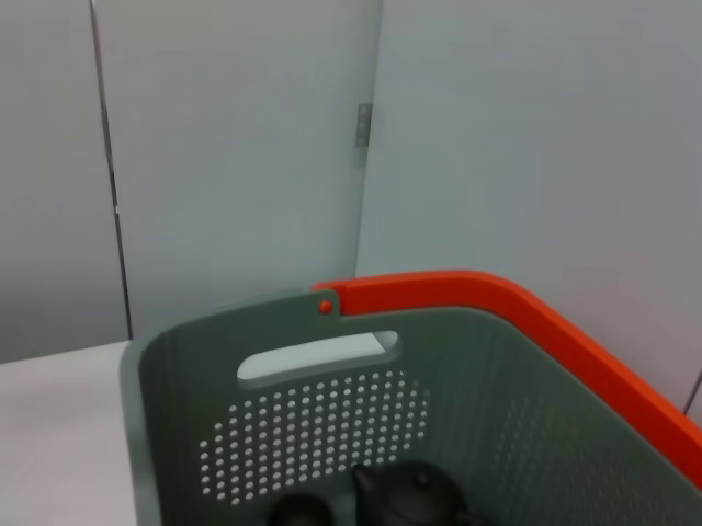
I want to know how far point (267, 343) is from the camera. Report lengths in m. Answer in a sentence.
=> From the lens, point (267, 343) is about 0.42 metres away.
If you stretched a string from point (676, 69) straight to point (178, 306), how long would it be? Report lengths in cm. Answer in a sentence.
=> The vector from point (676, 69) to point (178, 306) has a length of 55 centimetres.
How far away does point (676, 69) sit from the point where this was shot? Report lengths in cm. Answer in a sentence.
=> Along the camera's viewing axis, point (676, 69) is 37 centimetres out.
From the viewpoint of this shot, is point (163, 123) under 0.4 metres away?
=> No.
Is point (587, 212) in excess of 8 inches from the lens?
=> Yes.
